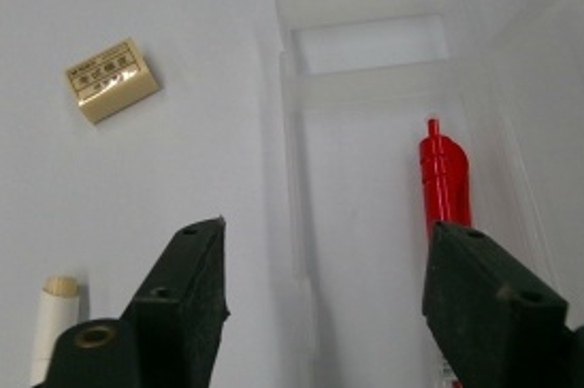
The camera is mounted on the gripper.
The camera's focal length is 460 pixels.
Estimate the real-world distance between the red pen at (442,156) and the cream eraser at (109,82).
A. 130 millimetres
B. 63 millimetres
A
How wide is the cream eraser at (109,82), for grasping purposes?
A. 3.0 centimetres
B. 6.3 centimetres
A
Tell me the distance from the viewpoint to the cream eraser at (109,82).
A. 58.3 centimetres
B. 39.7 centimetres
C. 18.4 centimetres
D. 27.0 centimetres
C
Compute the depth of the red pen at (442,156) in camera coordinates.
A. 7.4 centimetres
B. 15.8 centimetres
B
